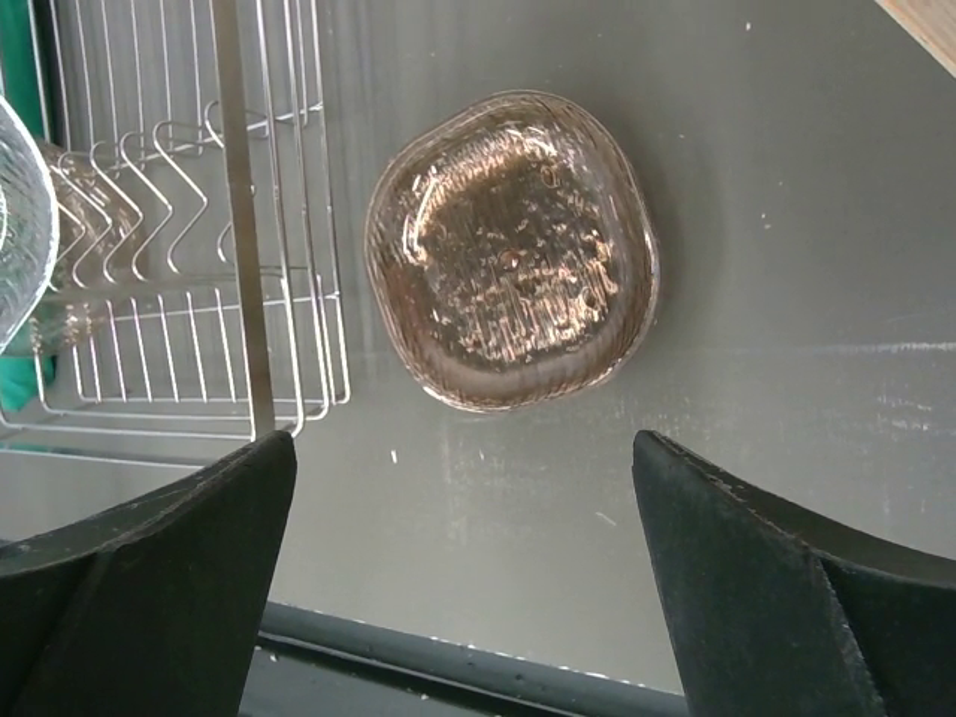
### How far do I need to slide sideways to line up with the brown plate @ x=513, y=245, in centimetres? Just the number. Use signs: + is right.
2.2

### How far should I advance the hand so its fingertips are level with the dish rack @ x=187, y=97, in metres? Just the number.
0.334

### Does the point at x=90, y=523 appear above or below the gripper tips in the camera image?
below

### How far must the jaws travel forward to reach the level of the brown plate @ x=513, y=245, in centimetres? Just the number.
15.3

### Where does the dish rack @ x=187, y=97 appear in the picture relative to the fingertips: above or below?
above

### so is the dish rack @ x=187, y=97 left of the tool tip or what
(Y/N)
Y

